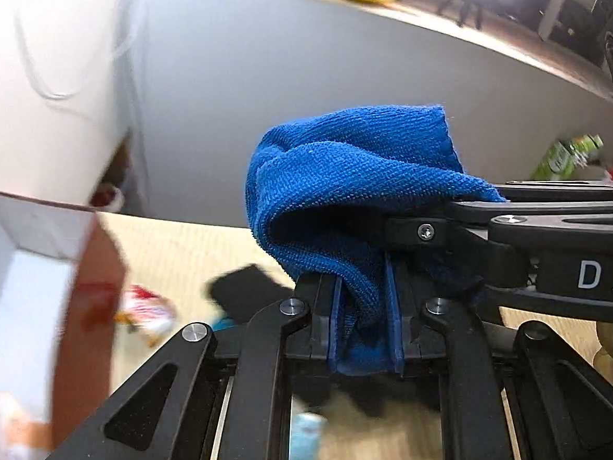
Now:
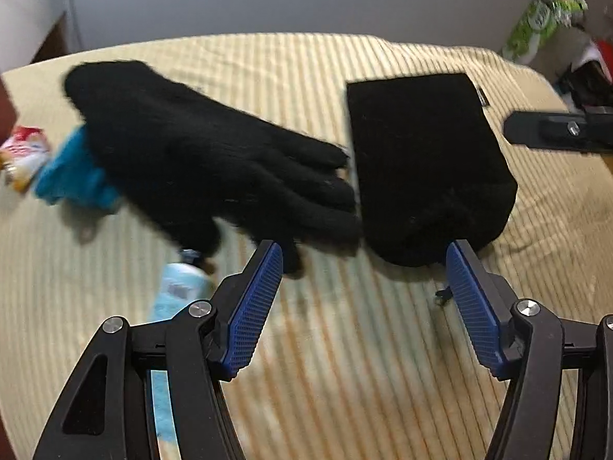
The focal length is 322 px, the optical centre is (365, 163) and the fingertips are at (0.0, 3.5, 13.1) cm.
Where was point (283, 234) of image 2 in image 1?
[373, 393]
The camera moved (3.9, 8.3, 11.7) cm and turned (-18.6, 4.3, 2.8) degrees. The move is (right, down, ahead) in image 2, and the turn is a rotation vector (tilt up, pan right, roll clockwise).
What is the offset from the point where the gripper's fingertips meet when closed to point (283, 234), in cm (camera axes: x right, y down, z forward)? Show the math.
Same point in image 1: (373, 393)
Lens distortion: too large to triangulate
Depth by eye ≈ 16.1 cm
Right of the camera ≈ -4.3 cm
Down from the camera ≈ 3.7 cm
Offset = (right, down, depth) - fingertips = (-4.3, 3.7, 16.1) - (0.0, 3.5, 13.1) = (-4.3, 0.2, 3.0) cm
Between the fingers? no
